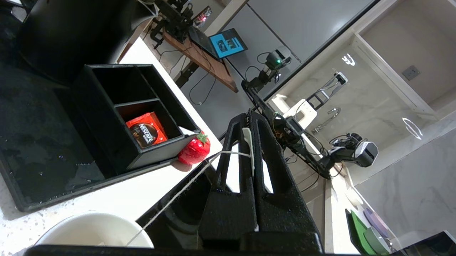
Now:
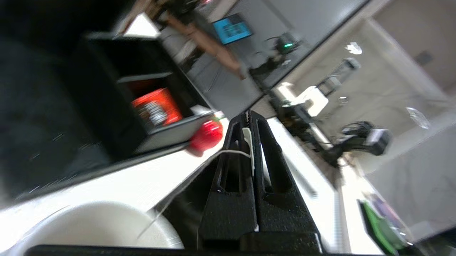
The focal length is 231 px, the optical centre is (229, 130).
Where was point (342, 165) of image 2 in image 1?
[333, 176]
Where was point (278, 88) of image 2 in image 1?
[272, 100]
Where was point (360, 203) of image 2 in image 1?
[348, 213]
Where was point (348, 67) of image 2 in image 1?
[337, 81]
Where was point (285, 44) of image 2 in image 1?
[277, 60]
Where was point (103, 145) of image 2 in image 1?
[99, 162]
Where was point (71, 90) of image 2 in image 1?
[72, 113]
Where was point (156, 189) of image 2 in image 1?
[145, 201]
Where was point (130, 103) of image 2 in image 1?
[125, 125]
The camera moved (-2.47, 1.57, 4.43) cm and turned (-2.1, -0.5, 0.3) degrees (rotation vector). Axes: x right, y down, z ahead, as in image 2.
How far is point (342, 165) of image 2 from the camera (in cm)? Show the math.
Match in image 1: (333, 176)
Lens distortion: small
Without the rotation = (333, 176) rotated by (2.1, 0.5, -0.3) degrees = (335, 167)
Parallax in x = 335 - 342 = -7 px, too small to triangulate
Estimated depth ~ 139.3 cm
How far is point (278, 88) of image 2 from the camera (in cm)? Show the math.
Match in image 1: (272, 100)
Lens distortion: small
Without the rotation = (272, 100) rotated by (2.1, 0.5, -0.3) degrees = (274, 91)
Parallax in x = 274 - 278 = -4 px, too small to triangulate
Estimated depth ~ 163.2 cm
